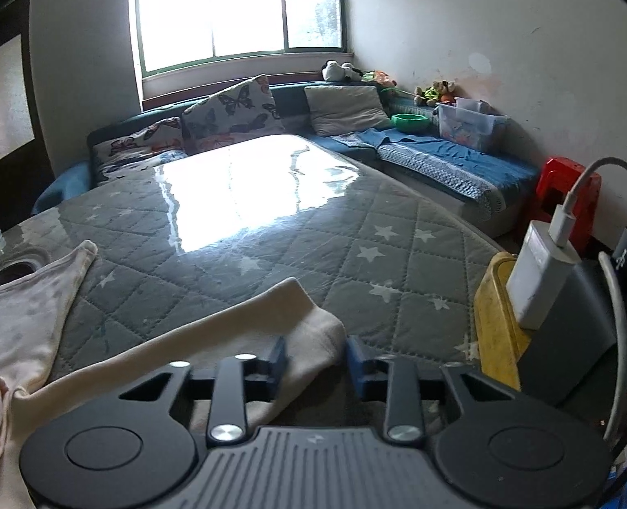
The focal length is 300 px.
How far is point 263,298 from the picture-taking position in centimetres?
17.0

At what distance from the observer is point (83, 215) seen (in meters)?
0.39

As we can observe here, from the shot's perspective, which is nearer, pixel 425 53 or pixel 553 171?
pixel 553 171

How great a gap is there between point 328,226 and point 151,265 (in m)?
0.17

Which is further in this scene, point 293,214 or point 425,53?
point 425,53

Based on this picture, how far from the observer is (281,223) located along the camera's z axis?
299 millimetres

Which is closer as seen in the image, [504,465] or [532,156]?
[504,465]

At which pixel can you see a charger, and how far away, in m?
(540, 274), 0.113 m

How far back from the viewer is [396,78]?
2.31 meters

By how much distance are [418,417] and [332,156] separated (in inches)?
18.13

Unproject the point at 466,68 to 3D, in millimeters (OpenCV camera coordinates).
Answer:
(1075, -1340, 1645)

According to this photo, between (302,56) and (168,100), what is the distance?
1385mm

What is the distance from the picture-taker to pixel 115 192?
1.474 feet

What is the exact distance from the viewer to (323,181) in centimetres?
38.5

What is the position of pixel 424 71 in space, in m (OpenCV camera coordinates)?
(0.887, -1.499, 2.006)

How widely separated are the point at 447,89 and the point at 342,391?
230.5cm

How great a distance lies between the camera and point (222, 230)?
29.7 cm

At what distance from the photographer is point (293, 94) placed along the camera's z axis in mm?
1981
